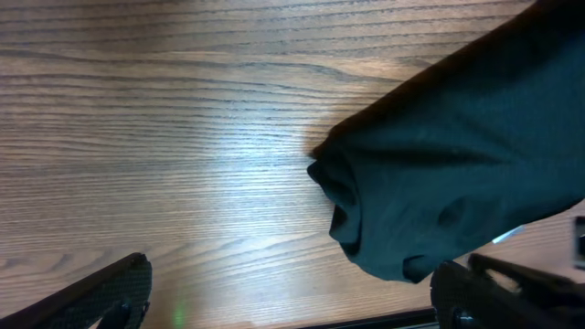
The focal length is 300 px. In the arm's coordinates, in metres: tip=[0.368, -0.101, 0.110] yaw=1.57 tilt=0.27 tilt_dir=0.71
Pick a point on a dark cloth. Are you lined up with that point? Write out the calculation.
Dark cloth: at (450, 165)
Going straight down, the gripper lands at: (260, 105)
Offset right in the image ≈ 0.120 m
Offset up in the image ≈ -0.034 m
Image right, in the arm's axes = (cos(yaw), sin(yaw)) = (cos(1.57), sin(1.57)) = (0.001, 1.000)
Image up, in the arm's axes = (-sin(yaw), cos(yaw)) = (-1.000, 0.001)
Move = offset right × image right + offset up × image up = 0.120 × (0.001, 1.000) + (-0.034) × (-1.000, 0.001) = (0.034, 0.120) m
Target = tip + move = (0.368, -0.101) + (0.034, 0.120) = (0.402, 0.019) m
Distance to move = √(0.034² + 0.120²) = 0.125 m
Lined up (within 0.02 m)? 0.125 ≥ 0.02, so no
